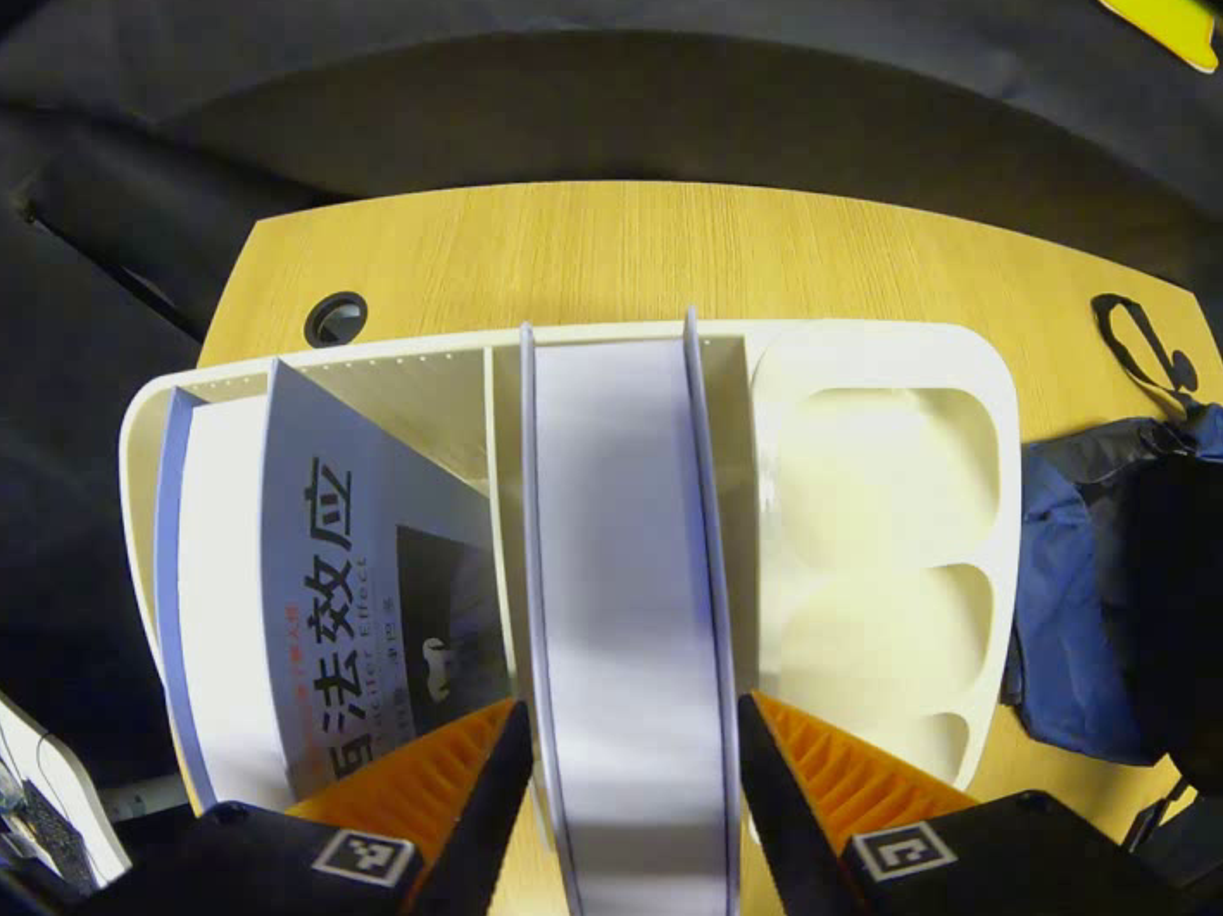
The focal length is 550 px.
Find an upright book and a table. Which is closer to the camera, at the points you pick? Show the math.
Upright book: pixel (630, 627), depth ≈ 11.6 cm
Table: pixel (609, 247), depth ≈ 39.2 cm
Depths: 11.6 < 39.2
Closer to the camera: upright book
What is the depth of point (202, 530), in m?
0.088
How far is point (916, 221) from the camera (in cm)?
39.7
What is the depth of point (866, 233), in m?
0.393
